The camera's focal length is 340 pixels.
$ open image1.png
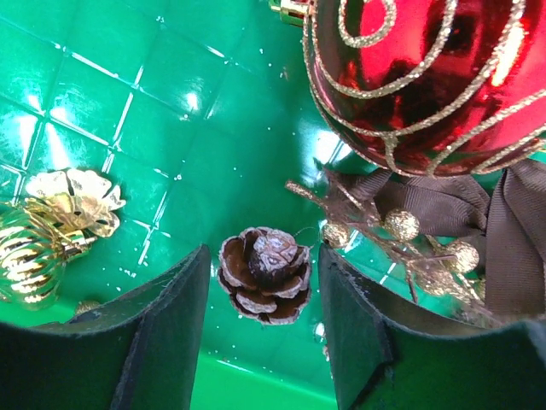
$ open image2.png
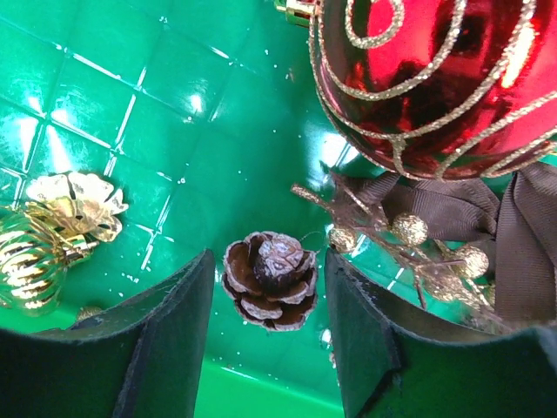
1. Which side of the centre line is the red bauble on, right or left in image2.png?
Right.
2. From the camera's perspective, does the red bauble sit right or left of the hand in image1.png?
Right.
